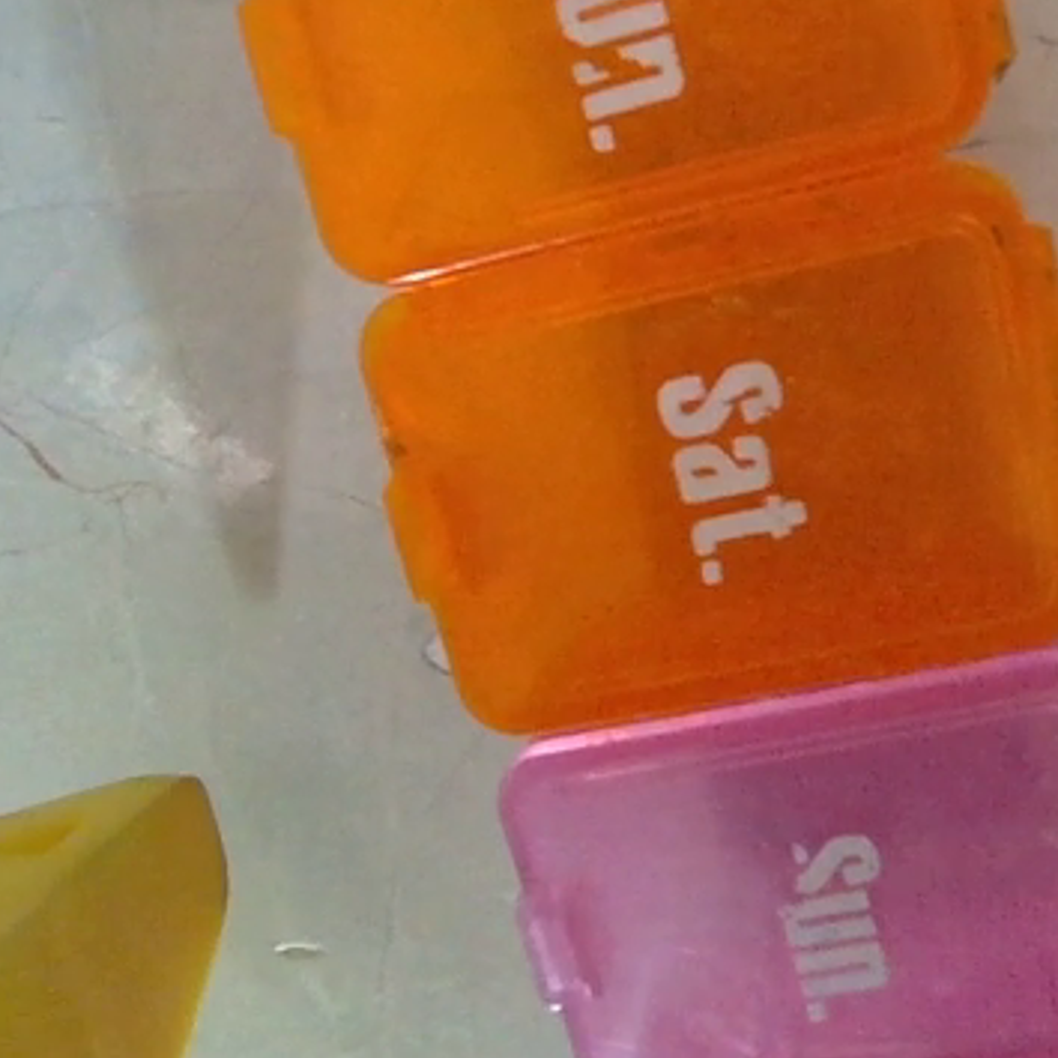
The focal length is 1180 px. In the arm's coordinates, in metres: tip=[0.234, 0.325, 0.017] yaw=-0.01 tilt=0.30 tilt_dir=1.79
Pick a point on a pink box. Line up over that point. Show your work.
Pink box: at (835, 880)
Spot straight below the gripper: (704, 835)
Offset right in the image ≈ 0.010 m
Offset up in the image ≈ 0.001 m
Image right, in the arm's axes = (cos(yaw), sin(yaw)) = (cos(-0.01), sin(-0.01)) = (1.000, -0.010)
Image up, in the arm's axes = (-sin(yaw), cos(yaw)) = (0.010, 1.000)
Move = offset right · image right + offset up · image up = 0.010 · (1.000, -0.010) + 0.001 · (0.010, 1.000) = (0.010, 0.001) m
Target = tip + move = (0.234, 0.325) + (0.010, 0.001) = (0.244, 0.326) m
Length of the move = √(0.010² + 0.001²) = 0.010 m
Lined up to begin with (within 0.02 m)? 0.010 < 0.02, so yes
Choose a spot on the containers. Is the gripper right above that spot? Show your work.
Containers: at (673, 180)
Spot straight below the gripper: (704, 835)
Offset right in the image ≈ -0.001 m
Offset up in the image ≈ 0.051 m
Image right, in the arm's axes = (cos(yaw), sin(yaw)) = (cos(-0.01), sin(-0.01)) = (1.000, -0.010)
Image up, in the arm's axes = (-sin(yaw), cos(yaw)) = (0.010, 1.000)
Move = offset right · image right + offset up · image up = -0.001 · (1.000, -0.010) + 0.051 · (0.010, 1.000) = (0.000, 0.051) m
Target = tip + move = (0.234, 0.325) + (0.000, 0.051) = (0.234, 0.376) m
Length of the move = √(0.000² + 0.051²) = 0.051 m
Lined up (within 0.02 m)? 0.051 ≥ 0.02, so no
